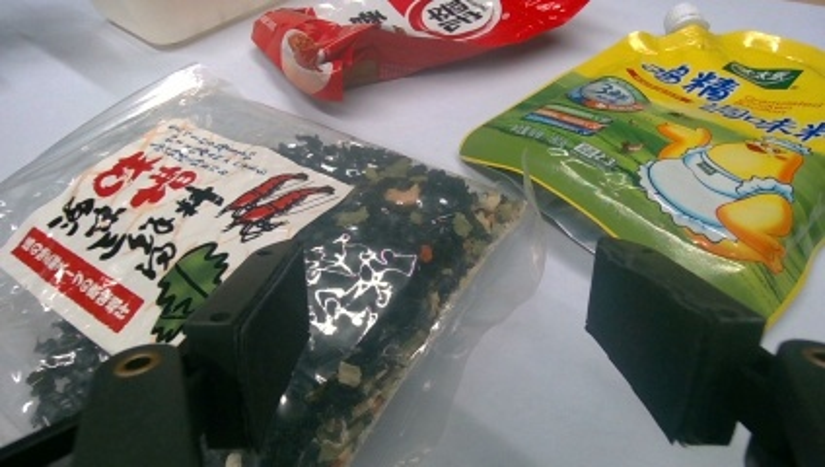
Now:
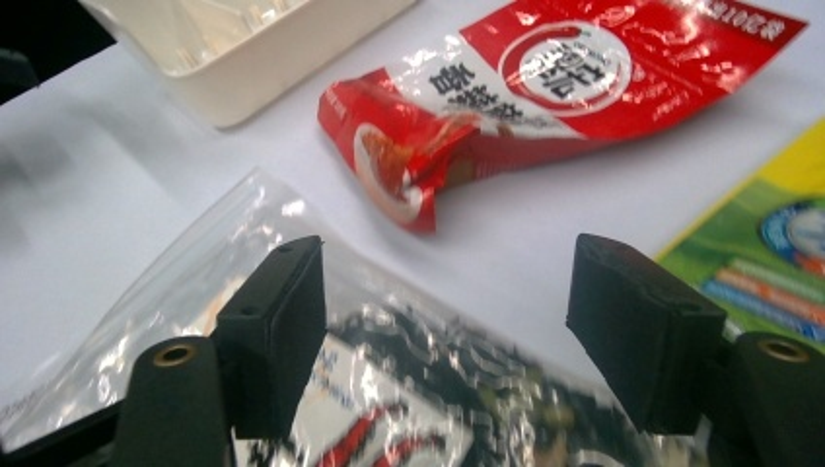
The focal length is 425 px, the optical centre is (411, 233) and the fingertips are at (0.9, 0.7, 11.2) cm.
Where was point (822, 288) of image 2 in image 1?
[594, 113]
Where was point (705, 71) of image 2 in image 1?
[545, 11]
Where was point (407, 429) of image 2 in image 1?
[306, 186]
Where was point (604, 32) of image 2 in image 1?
out of view
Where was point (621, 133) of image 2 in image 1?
[488, 45]
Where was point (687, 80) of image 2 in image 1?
[534, 17]
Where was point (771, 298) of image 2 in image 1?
[564, 119]
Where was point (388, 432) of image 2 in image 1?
[291, 186]
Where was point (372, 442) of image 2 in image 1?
[279, 190]
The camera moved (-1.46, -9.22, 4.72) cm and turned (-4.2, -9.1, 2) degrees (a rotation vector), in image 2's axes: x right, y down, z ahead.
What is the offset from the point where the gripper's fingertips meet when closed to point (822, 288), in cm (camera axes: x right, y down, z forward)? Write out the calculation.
Match in image 1: (594, 113)
Lens distortion: small
With the camera's turn undone = (594, 113) rotated by (4.2, 9.1, -2) degrees = (681, 58)
Parallax in y = 58 - 288 = -230 px
Pixels from centre = 58 - 233 = -175 px
Depth = (focal length * move down - pixels from centre * move ahead) / parallax = (425 * (-9.22) - (-175) * 4.72) / (-230) = (-3918.5 - (-826)) / (-230) = -3092.5 / (-230) = 13.4 cm
Right of the camera ≈ 13.1 cm
Down from the camera ≈ 1.8 cm
From the fingertips = (right, down, depth) - fingertips = (13.1, 1.8, 13.4) - (0.9, 0.7, 11.2) = (12.2, 1.1, 2.2) cm
Is that point where the fingertips would close? no
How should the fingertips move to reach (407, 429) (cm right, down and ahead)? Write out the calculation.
Match in image 1: (306, 186)
Lens distortion: small
With the camera's turn undone = (306, 186) rotated by (4.2, 9.1, -2) degrees = (373, 158)
Parallax in y = 158 - 429 = -271 px
Pixels from centre = 158 - 233 = -75 px
Depth = (focal length * move down - pixels from centre * move ahead) / parallax = (425 * (-9.22) - (-75) * 4.72) / (-271) = (-3918.5 - (-354)) / (-271) = -3564.5 / (-271) = 13.2 cm
Right of the camera = (x - centre x) * depth / focal length = (407 - 411) * 13.2 / 425 = -0.1 cm
Down from the camera = (y - centre y) * depth / focal length = (429 - 233) * 13.2 / 425 = 6.1 cm
From the fingertips = (right, down, depth) - fingertips = (-0.1, 6.1, 13.2) - (0.9, 0.7, 11.2) = (-1.0, 5.4, 2.0) cm
Is that point where the fingertips would close? no
